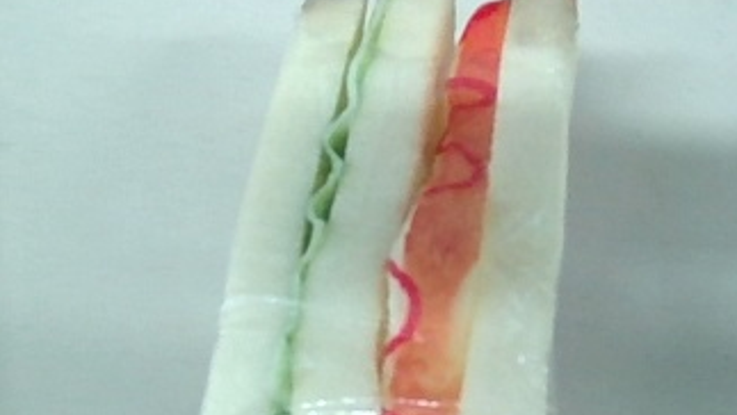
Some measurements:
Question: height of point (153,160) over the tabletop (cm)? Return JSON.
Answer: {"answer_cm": 0.0}

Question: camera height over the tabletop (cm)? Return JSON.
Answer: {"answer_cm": 23.4}

